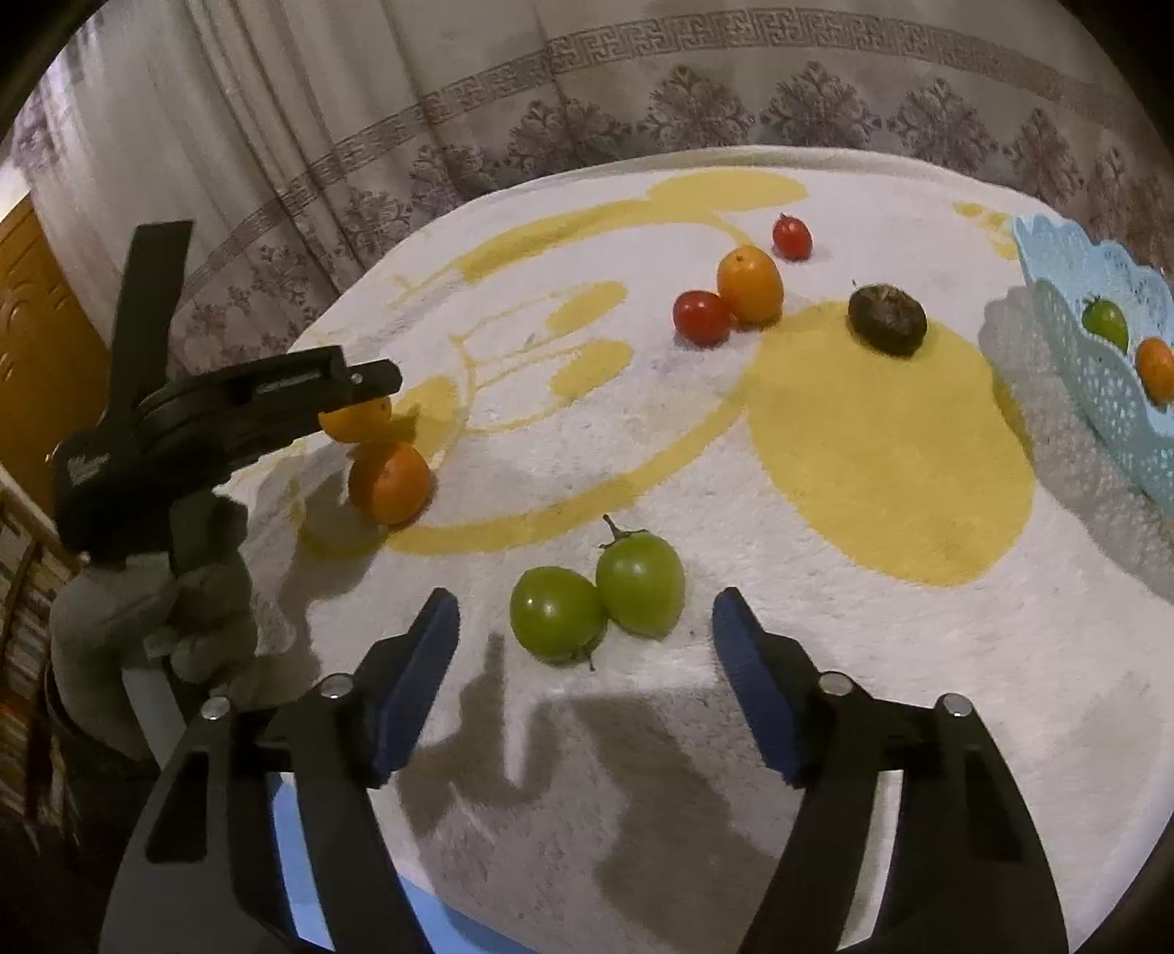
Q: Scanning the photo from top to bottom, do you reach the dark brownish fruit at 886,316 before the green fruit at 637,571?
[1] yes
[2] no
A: 1
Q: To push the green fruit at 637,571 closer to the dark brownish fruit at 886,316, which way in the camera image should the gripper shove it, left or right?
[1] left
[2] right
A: 2
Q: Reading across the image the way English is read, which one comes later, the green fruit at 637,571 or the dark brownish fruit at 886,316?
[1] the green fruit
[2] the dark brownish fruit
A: 2
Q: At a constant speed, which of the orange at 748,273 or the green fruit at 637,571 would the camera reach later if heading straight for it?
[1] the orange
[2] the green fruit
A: 1
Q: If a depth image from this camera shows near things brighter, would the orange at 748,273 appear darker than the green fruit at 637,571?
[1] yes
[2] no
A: 1
